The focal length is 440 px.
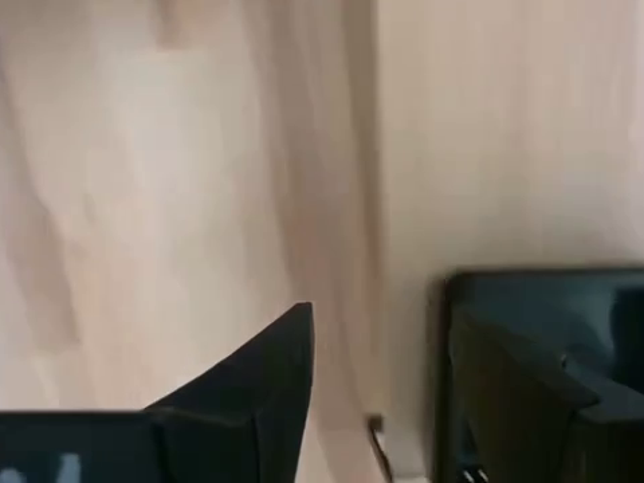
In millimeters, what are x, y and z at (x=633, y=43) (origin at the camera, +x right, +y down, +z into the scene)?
(152, -97, 202)

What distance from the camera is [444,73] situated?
0.19 metres

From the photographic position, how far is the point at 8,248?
0.23 m

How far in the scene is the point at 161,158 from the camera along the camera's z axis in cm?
22.8

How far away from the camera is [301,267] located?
24.2cm

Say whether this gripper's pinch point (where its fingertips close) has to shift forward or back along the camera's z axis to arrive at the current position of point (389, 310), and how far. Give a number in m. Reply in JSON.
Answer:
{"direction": "forward", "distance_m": 0.094}

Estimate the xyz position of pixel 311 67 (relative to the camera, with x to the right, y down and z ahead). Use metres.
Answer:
(-0.005, -0.091, 0.230)

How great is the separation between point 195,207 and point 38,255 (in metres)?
0.08

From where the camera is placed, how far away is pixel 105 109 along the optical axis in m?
0.22

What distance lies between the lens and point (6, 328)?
22.9cm

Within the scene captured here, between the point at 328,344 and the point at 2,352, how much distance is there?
0.17 m

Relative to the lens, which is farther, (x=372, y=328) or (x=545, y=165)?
(x=372, y=328)

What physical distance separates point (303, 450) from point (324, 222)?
5.27 inches

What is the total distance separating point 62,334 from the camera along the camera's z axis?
0.763 feet

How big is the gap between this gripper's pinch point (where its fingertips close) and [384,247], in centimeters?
9.5

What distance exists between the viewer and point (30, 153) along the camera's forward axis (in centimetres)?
22.1

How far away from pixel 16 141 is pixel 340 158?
16.0 cm

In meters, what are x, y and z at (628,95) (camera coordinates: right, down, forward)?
(0.152, -0.072, 0.205)

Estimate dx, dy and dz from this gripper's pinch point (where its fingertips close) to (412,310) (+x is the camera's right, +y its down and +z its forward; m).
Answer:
(0.026, 0.013, 0.094)

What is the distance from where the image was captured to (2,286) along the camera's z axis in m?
0.23

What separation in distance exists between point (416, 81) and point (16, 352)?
24.0 centimetres

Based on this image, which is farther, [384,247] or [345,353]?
[345,353]

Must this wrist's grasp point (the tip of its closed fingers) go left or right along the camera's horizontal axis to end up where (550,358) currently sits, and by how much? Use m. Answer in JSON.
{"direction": "right", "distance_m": 0.023}

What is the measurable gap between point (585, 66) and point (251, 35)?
0.544 ft
